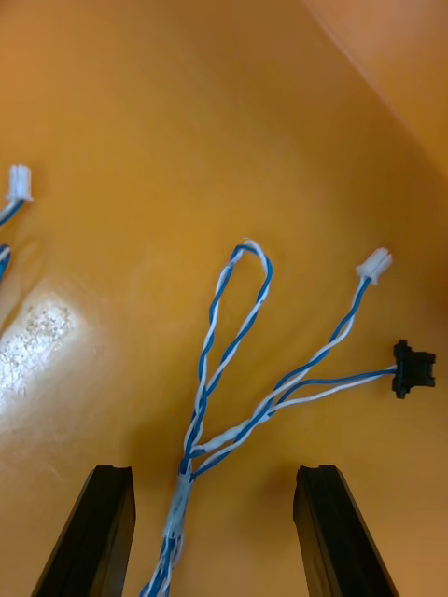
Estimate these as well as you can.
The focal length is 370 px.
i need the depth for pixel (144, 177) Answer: 9.6 cm
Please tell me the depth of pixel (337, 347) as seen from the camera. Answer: 10.2 cm
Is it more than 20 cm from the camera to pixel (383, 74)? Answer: no
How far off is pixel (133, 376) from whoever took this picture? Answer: 10.4 cm
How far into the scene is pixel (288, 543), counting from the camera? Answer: 11.3 cm
